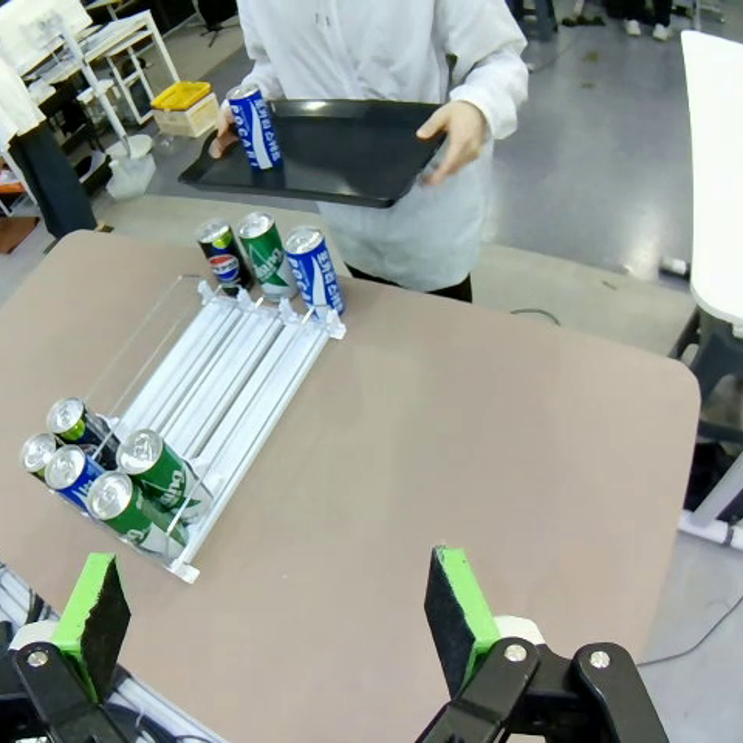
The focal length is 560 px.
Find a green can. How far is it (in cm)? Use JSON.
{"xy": [149, 460], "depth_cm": 53.4}
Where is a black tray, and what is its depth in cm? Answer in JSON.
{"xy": [358, 154], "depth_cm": 76.5}
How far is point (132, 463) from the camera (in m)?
0.534
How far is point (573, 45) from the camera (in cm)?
281.6
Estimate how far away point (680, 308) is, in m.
1.592
